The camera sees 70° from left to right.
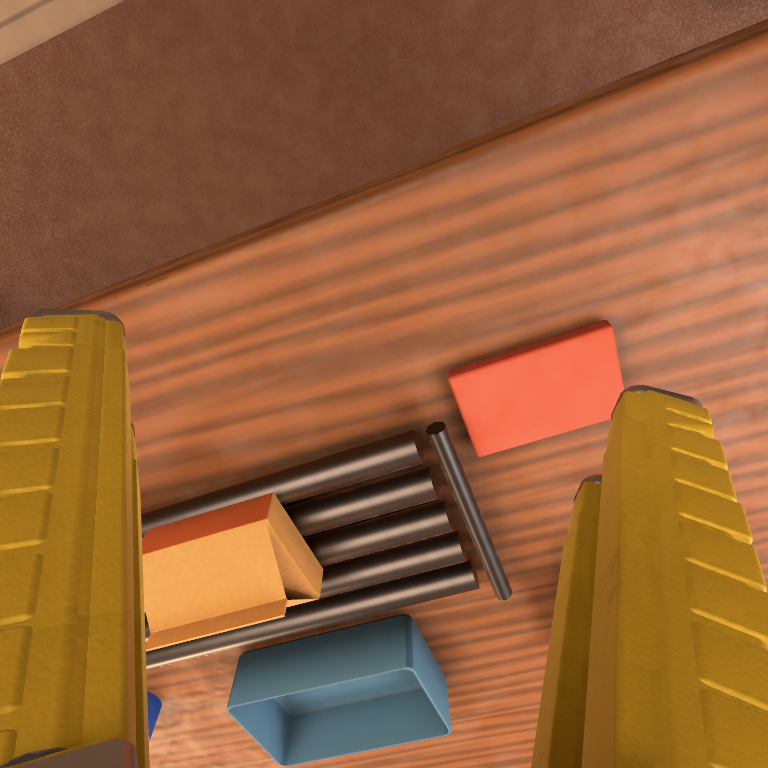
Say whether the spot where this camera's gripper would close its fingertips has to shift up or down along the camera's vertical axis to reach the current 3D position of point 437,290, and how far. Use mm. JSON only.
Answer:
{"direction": "up", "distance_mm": 74}

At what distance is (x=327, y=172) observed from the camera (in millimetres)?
1107

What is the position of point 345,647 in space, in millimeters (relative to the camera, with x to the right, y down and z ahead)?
(-39, 264, 546)

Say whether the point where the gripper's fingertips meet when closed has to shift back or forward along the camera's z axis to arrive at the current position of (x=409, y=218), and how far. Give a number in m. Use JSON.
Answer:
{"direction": "forward", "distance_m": 0.205}

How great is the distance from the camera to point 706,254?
363 millimetres

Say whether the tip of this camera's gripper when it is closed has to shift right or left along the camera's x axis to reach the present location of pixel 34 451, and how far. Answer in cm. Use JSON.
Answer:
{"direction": "left", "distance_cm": 5.0}

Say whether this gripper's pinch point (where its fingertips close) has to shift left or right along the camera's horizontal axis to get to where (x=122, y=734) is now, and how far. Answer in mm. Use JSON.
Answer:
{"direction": "left", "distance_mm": 23}

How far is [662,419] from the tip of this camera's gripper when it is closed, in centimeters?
7.1

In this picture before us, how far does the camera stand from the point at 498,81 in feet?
3.36

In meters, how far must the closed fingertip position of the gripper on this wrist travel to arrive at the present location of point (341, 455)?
0.29

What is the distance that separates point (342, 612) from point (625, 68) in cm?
106.3

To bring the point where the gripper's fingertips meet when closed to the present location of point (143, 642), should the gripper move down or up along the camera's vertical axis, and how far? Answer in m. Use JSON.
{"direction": "down", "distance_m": 0.037}

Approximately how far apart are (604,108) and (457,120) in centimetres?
81.7

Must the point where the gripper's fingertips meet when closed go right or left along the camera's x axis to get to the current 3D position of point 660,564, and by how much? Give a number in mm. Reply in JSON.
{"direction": "right", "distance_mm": 47}

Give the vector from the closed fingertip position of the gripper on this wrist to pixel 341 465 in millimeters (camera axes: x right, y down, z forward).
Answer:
(-30, 55, 281)

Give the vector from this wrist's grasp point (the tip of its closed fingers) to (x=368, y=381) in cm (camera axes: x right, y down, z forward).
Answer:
(-0.8, -1.1, 26.8)

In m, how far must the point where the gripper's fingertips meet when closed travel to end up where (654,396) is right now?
0.07

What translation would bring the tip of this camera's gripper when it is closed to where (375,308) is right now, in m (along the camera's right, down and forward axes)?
(-0.002, -0.063, 0.237)

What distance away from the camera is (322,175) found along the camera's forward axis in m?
1.11

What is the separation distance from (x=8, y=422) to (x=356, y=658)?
0.52 metres
